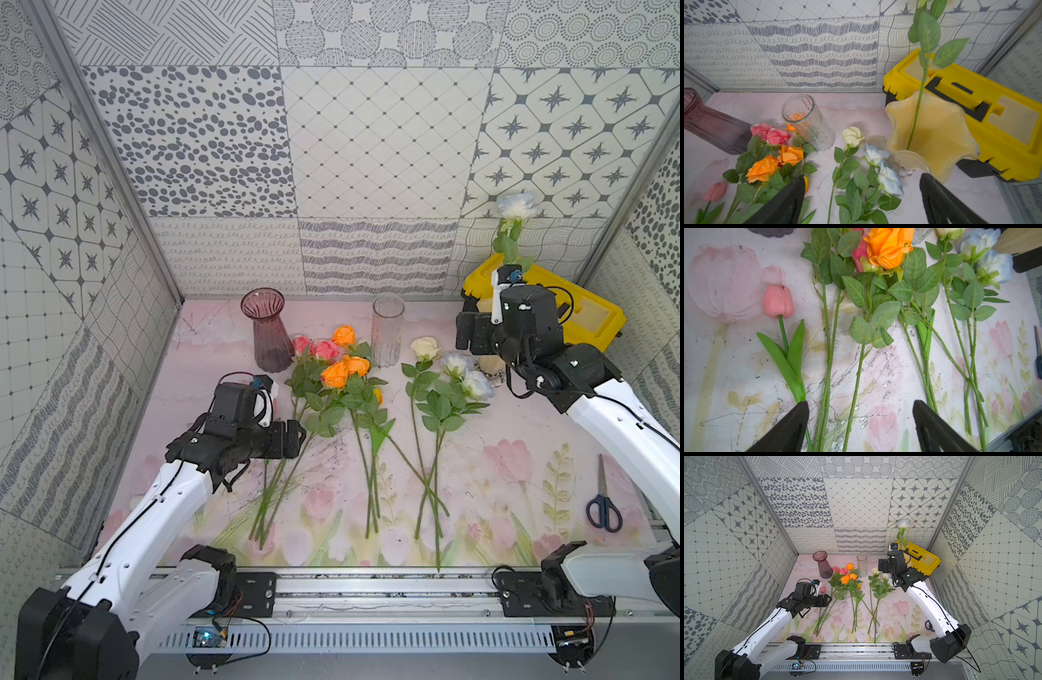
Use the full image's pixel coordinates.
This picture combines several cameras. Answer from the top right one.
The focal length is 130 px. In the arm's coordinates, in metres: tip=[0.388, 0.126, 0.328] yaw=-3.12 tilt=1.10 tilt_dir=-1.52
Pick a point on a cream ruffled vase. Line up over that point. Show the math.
Cream ruffled vase: at (935, 131)
Going straight down, the gripper lands at: (867, 200)
Gap right in the picture: about 0.151 m
Gap up in the picture: about 0.109 m
Picture right, in the arm's axes = (cos(yaw), sin(yaw)) = (cos(-3.12), sin(-3.12)) = (-1.000, -0.022)
Picture up, in the arm's axes = (-sin(yaw), cos(yaw)) = (0.022, -1.000)
Move = gap right * picture right + gap up * picture up = 0.151 * (-1.000, -0.022) + 0.109 * (0.022, -1.000) = (-0.149, -0.112) m
Target = tip + move = (0.388, 0.126) + (-0.149, -0.112) = (0.239, 0.014) m
Length of the move = sqrt((-0.149)^2 + (-0.112)^2) = 0.186 m
Lined up already (within 0.02 m)? 0.186 >= 0.02, so no
